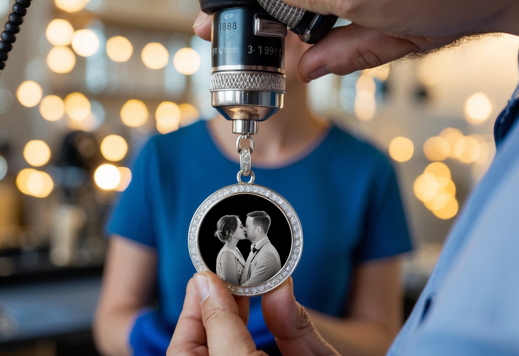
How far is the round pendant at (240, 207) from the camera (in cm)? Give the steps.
Edges: (188, 239), (303, 239)
Real size ≈ 4.3 cm
Apparent size = 303 - 188 = 115 px
Focal length ≈ 930 px
Distance from the camera = focal length * real size / apparent size = 930 * 4.3 / 115 = 34.8 cm
